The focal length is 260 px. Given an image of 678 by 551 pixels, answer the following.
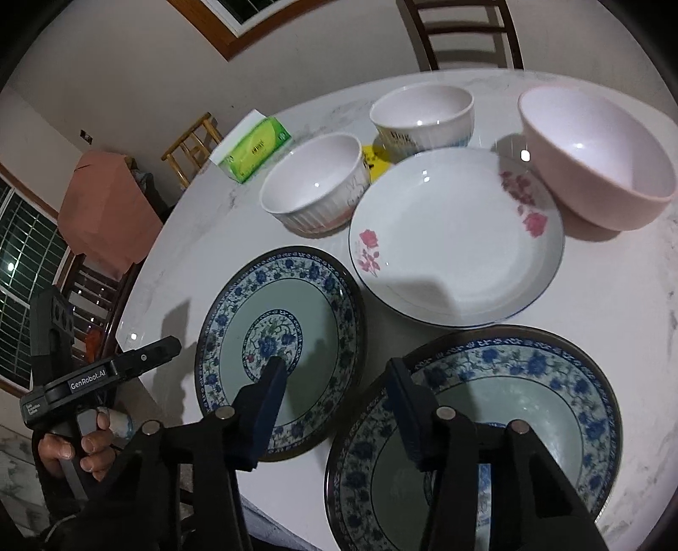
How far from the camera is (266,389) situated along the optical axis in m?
0.09

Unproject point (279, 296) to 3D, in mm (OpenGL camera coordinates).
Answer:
(-54, -3, -247)

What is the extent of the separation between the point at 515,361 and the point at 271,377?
138 millimetres

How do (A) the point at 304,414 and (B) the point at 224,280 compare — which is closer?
(A) the point at 304,414

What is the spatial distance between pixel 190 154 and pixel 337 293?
4.967 feet

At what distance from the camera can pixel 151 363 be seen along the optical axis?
0.17 meters

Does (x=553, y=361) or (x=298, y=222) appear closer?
(x=553, y=361)

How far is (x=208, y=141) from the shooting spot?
1.24 m

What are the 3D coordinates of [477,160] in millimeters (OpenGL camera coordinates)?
(129, 119, -186)

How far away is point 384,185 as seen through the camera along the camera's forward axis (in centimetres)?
21.8

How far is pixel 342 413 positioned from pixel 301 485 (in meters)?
0.08

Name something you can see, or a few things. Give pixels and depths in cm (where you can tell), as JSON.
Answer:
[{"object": "pink bowl", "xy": [593, 170]}, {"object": "printed white bowl", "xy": [424, 115], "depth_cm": 24.6}, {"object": "ribbed white bowl", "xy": [314, 191]}, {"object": "white flowered plate", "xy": [458, 254], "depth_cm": 18.6}]

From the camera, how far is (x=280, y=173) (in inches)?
10.30

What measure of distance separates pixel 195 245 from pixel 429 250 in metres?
0.40

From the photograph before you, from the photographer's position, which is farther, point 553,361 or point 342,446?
point 342,446

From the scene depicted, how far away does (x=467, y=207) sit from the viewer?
0.649ft

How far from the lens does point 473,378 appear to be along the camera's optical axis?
138 millimetres

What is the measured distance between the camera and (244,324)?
0.26 metres
